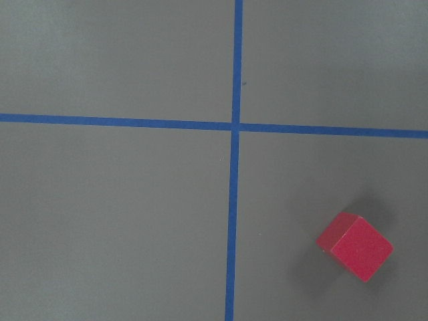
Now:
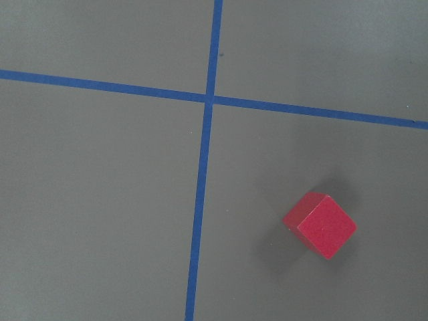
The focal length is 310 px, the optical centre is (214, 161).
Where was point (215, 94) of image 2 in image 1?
[241, 122]
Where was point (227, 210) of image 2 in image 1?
[259, 234]
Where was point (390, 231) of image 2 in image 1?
out of view
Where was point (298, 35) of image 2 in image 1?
[319, 57]
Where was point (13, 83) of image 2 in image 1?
[56, 126]
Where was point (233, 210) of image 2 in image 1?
[266, 234]
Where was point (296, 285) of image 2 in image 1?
[335, 307]
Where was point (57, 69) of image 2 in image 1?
[93, 111]
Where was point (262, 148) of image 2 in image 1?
[290, 170]
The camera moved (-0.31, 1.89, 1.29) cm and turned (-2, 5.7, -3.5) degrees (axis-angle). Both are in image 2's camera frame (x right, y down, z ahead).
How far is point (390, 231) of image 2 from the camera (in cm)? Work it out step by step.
Match in image 1: out of view, so can't triangulate
Estimated depth ≈ 39.5 cm
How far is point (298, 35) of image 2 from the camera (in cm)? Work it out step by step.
Match in image 1: (319, 57)
Lens distortion: small
With the camera's turn undone = (319, 57) rotated by (2, -5.7, 3.5) degrees = (293, 54)
Shift in y = 54 - 35 = 19 px
Pixels from centre = 54 - 161 = -107 px
Depth = (focal length · move down - pixels from centre · move ahead) / shift = (310 · 1.89 - (-107) · 1.29) / 19 = (585.9 - (-138.03)) / 19 = 723.93 / 19 = 38.1 cm
